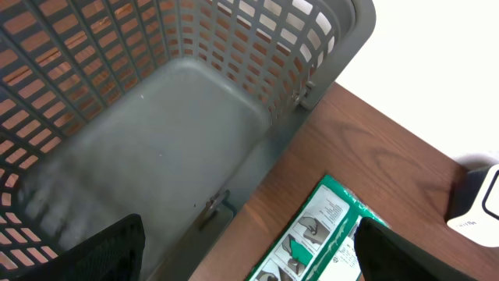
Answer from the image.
Compared with the jaws, is the grey lattice basket at [172, 117] on the left or the right?
Answer:
Left
How far does the arm still need to advance before the fingertips are even with the grey lattice basket at [172, 117], in cm?
Answer:
~36cm
